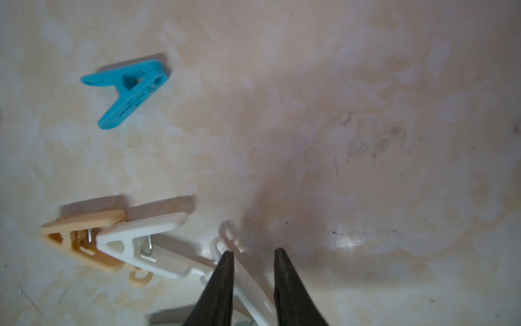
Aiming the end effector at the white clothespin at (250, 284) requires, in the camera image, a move down.
